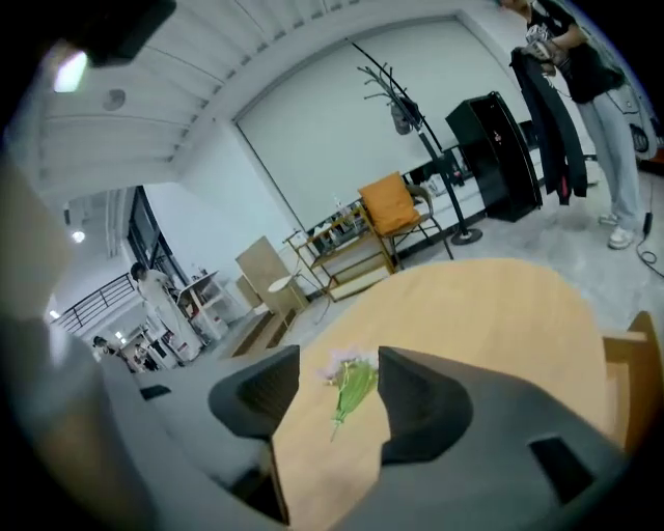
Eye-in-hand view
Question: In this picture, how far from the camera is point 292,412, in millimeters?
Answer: Roughly 211 millimeters.

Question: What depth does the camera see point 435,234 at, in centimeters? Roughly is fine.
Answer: Roughly 142 centimeters.

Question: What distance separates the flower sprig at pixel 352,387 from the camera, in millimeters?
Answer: Roughly 184 millimeters.

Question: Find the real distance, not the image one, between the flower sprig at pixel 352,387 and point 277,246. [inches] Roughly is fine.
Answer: Roughly 69 inches.

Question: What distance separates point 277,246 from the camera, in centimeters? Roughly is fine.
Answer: Roughly 174 centimeters.

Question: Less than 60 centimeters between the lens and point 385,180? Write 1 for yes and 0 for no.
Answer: 0

